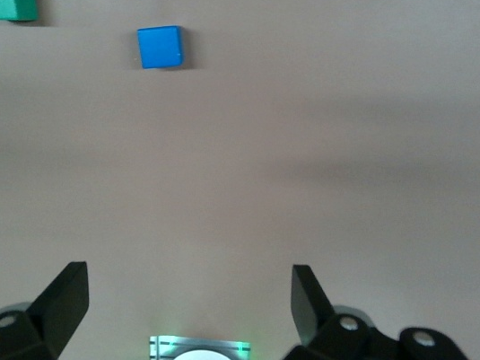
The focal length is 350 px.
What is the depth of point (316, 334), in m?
0.10
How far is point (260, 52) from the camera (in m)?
0.48
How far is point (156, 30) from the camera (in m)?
0.43
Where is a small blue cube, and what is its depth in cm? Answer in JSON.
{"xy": [161, 41], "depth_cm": 43.6}
